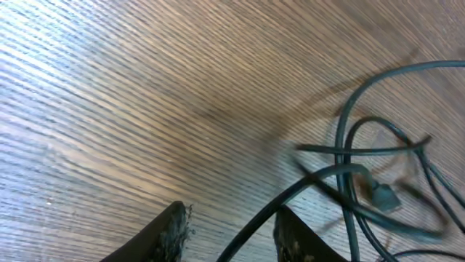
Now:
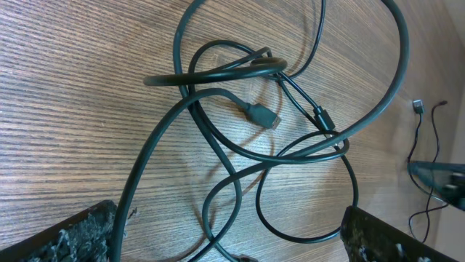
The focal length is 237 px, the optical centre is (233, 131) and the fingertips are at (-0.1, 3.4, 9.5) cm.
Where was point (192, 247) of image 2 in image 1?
out of view
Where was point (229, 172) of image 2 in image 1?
[351, 252]
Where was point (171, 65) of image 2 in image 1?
[336, 130]
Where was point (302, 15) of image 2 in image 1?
out of view
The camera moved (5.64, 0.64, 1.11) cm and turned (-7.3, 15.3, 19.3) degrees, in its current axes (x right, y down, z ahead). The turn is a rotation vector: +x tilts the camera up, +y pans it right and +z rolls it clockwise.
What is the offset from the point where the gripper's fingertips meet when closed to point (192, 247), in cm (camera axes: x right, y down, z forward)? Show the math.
In image 1: out of view, so can't triangulate
Estimated depth ≈ 17.2 cm
Right of the camera = (x − centre x) × depth ÷ focal length = (192 − 233) × 17.2 ÷ 237 = -3.0 cm
Down from the camera = (y − centre y) × depth ÷ focal length = (247 − 131) × 17.2 ÷ 237 = 8.4 cm
From the fingertips = (right, down, depth) − fingertips = (-3.0, 8.4, 17.2) − (-0.1, 3.4, 9.5) = (-2.9, 5.0, 7.7) cm
Between the fingers? no
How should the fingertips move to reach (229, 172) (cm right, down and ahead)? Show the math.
In image 1: (351, 252)
Lens distortion: small
With the camera's turn undone = (351, 252) rotated by (7.3, -15.3, -19.3) degrees = (301, 178)
Disparity in x = 301 − 229 = 72 px
Pixels from centre = 301 − 233 = 68 px
Depth = (focal length × move right − pixels from centre × move ahead) ÷ disparity = (237 × 5.64 − 68 × 1.11) ÷ 72 = (1336.68 − 75.48) ÷ 72 = 1261.2 ÷ 72 = 17.5 cm
Right of the camera = (x − centre x) × depth ÷ focal length = (229 − 233) × 17.5 ÷ 237 = -0.3 cm
Down from the camera = (y − centre y) × depth ÷ focal length = (172 − 131) × 17.5 ÷ 237 = 3.0 cm
From the fingertips = (right, down, depth) − fingertips = (-0.3, 3.0, 17.5) − (-0.1, 3.4, 9.5) = (-0.2, -0.4, 8.0) cm
Between the fingers? no
